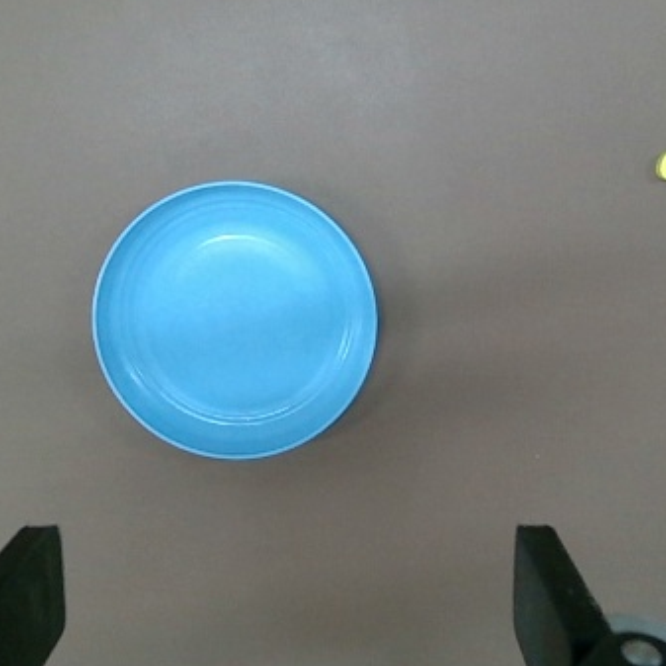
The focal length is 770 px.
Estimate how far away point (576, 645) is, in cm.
11.3
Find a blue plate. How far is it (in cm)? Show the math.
Position in the image: (236, 311)
Opposite edges: (93, 320), (376, 320)
Apparent size = 376 - 93 = 283 px
Actual size ~ 19.8 cm
Distance from the camera = focal length * actual size / apparent size = 770 * 19.8 / 283 = 53.9 cm
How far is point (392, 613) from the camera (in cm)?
58.6
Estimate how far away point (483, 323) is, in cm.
56.1
